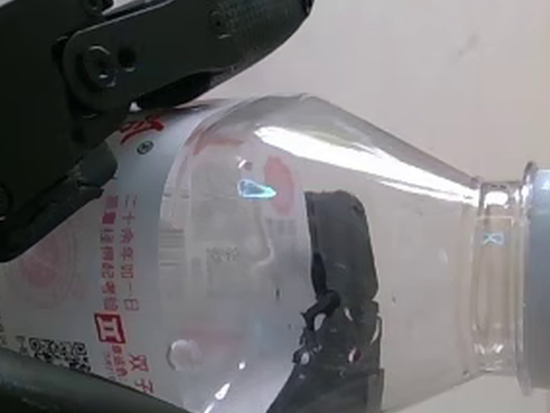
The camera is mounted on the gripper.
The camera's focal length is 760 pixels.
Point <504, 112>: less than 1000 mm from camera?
yes
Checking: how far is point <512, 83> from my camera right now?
The camera sees point <512, 83> at a depth of 71.6 cm.
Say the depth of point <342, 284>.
Seen from the camera, point <342, 284> lies at a depth of 10.7 cm.
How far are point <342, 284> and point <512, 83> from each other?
A straight line from point <342, 284> to point <512, 83> would be 65.5 cm long.
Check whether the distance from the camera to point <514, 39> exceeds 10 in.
yes
